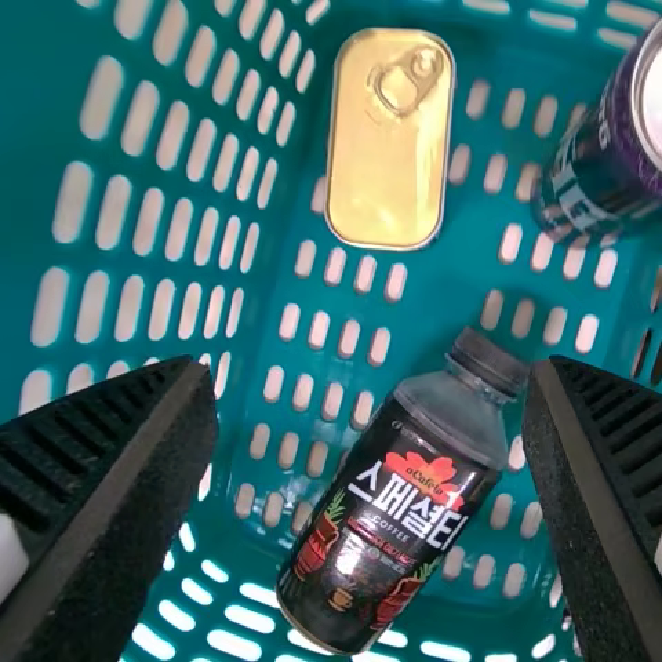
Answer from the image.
width (the gold tin) - 2.2 in
the gold tin depth - 9.8 in
the gold tin tip-to-tip length - 4.0 in
